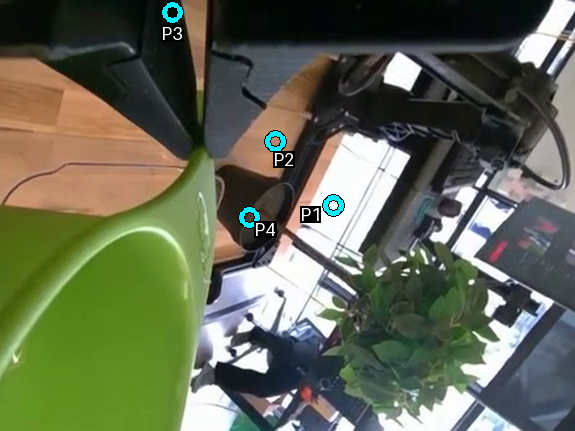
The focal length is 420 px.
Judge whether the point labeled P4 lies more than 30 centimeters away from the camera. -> yes
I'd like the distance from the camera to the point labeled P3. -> 7.6 centimeters
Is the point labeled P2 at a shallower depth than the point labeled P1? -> yes
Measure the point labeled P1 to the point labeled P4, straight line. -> 243.9 centimeters
